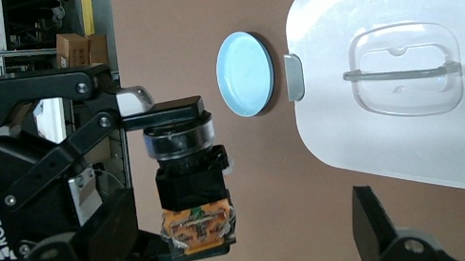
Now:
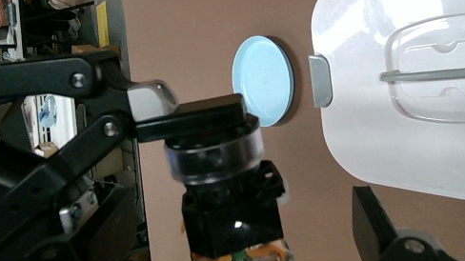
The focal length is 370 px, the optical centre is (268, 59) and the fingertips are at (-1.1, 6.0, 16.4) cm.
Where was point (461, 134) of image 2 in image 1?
[410, 125]
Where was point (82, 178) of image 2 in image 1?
[84, 158]
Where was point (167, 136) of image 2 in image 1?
[144, 127]
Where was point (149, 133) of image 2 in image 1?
[132, 125]
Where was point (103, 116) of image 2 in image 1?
[99, 113]
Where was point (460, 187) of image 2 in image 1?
[409, 170]
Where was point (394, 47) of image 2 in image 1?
[356, 49]
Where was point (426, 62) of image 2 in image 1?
[382, 63]
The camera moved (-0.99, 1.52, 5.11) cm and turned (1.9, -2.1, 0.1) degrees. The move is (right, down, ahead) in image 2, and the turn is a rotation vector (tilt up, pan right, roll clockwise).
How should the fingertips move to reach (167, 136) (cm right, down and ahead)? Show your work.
Same point in image 1: (144, 127)
Lens distortion: small
Without the rotation = (144, 127) rotated by (-1.9, 2.1, -0.1) degrees = (158, 139)
Shift in x = 158 - 167 = -9 px, too small to triangulate
Estimated depth ≈ 18.1 cm
Right of the camera = (x - centre x) × depth / focal length = (167 - 268) × 18.1 / 370 = -4.9 cm
Down from the camera = (y - centre y) × depth / focal length = (136 - 59) × 18.1 / 370 = 3.8 cm
Offset = (right, down, depth) - fingertips = (-4.9, 3.8, 18.1) - (-1.1, 6.0, 16.4) = (-3.8, -2.2, 1.7) cm
Would closing now pinch that exact spot? no
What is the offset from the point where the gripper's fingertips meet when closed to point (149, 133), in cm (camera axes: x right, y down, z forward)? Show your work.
Same point in image 1: (132, 125)
Lens distortion: small
Without the rotation = (132, 125) rotated by (-1.9, 2.1, -0.1) degrees = (147, 137)
Shift in y = 137 - 133 = 4 px, too small to triangulate
Estimated depth ≈ 18.1 cm
Right of the camera = (x - centre x) × depth / focal length = (149 - 268) × 18.1 / 370 = -5.8 cm
Down from the camera = (y - centre y) × depth / focal length = (133 - 59) × 18.1 / 370 = 3.6 cm
Offset = (right, down, depth) - fingertips = (-5.8, 3.6, 18.1) - (-1.1, 6.0, 16.4) = (-4.7, -2.4, 1.7) cm
Would closing now pinch that exact spot? no
